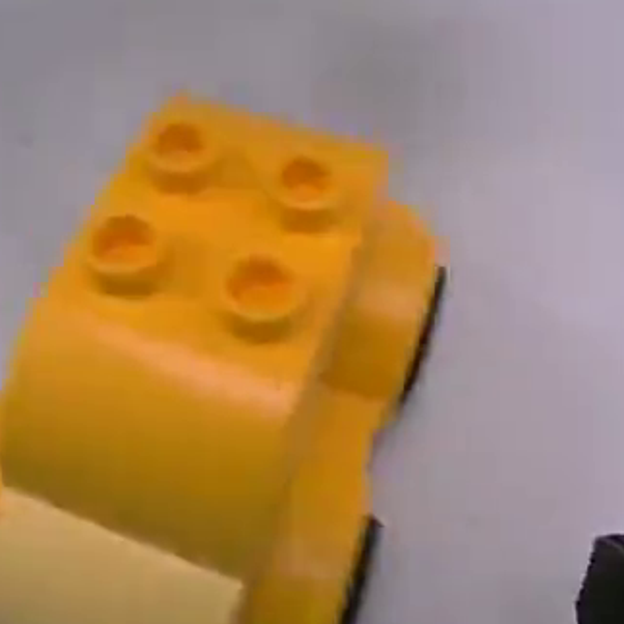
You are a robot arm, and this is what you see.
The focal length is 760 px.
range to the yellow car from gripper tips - 26 millimeters
